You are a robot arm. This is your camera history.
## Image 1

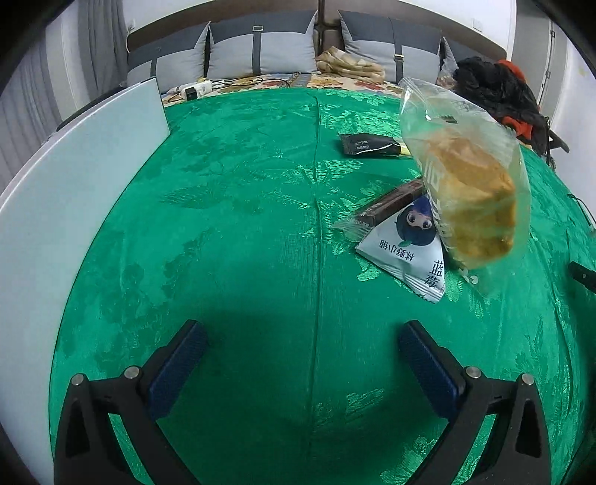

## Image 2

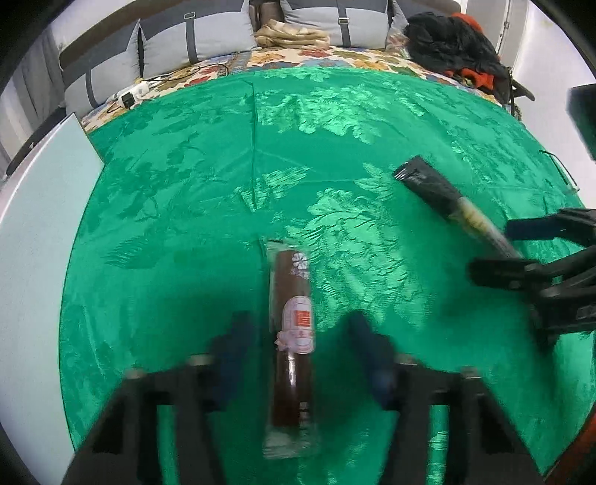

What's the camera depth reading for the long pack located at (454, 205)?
15.1 cm
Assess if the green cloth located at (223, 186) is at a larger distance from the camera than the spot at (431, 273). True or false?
True
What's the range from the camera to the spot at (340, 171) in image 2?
17.9 cm
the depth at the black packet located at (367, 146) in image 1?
20.3 cm
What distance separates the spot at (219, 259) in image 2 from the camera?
14.2 cm
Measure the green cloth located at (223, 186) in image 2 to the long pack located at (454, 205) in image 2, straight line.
18.7 cm
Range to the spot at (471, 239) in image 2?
14.7 cm
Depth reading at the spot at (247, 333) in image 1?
11.0 cm
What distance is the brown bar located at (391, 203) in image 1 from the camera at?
14.1 cm
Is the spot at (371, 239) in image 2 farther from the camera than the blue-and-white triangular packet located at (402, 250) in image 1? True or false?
True
